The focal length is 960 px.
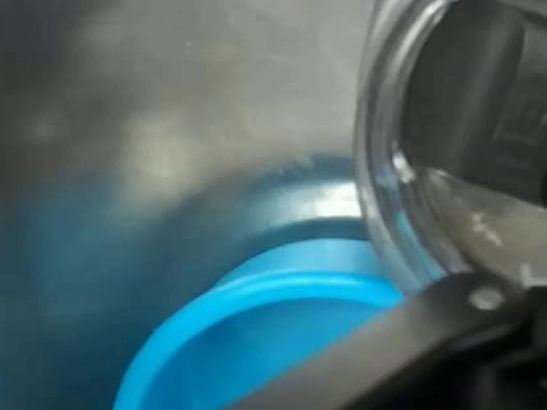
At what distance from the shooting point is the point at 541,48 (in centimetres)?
16.3

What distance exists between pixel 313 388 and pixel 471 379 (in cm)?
2.1

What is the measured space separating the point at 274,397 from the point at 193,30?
0.615 ft

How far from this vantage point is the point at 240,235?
0.302 metres

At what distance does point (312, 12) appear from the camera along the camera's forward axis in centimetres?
26.8

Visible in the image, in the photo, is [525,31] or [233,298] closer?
[525,31]

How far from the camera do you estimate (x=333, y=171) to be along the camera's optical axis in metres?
0.287

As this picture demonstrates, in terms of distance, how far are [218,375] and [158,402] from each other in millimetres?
26

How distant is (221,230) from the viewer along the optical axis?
0.302m

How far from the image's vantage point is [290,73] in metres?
0.277

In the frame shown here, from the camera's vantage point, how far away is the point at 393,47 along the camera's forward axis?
0.167 metres

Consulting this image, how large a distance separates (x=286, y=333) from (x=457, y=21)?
160 millimetres

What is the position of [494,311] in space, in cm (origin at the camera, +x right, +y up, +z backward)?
(2.7, -1.3, -11.5)

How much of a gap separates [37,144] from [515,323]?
0.203 metres

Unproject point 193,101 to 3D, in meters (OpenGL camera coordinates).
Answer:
(-0.022, 0.030, -0.286)

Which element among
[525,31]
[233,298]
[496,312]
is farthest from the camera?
[233,298]

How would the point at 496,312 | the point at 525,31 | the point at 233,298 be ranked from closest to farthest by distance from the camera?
the point at 496,312
the point at 525,31
the point at 233,298

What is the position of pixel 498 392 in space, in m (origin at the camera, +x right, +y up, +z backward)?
(0.028, -0.024, -0.120)

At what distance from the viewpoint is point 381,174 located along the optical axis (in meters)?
0.173

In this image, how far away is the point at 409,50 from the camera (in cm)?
16.7

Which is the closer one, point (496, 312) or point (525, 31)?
point (496, 312)

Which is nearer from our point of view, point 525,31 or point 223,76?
point 525,31

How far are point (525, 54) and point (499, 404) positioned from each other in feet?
0.222
